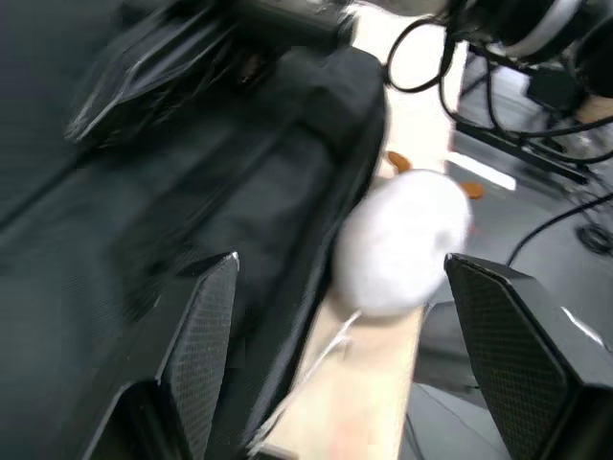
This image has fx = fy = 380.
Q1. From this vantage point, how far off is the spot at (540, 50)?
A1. 22.4 centimetres

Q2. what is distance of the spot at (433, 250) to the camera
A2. 19.0 centimetres

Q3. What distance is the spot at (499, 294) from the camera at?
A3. 7.5 centimetres

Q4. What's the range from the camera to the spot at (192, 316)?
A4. 6.7 centimetres

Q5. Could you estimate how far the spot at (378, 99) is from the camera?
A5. 25.3 centimetres

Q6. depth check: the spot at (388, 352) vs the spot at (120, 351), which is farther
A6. the spot at (388, 352)

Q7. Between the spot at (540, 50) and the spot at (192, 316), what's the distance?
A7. 25.7 centimetres

